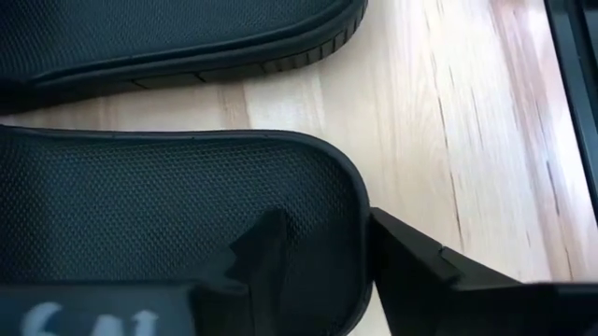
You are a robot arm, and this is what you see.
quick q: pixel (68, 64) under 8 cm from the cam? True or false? false
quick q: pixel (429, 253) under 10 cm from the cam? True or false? true
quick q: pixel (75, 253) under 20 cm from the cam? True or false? true
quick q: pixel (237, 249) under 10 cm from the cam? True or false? true
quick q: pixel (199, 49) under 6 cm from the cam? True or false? false
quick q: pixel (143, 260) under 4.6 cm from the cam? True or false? false
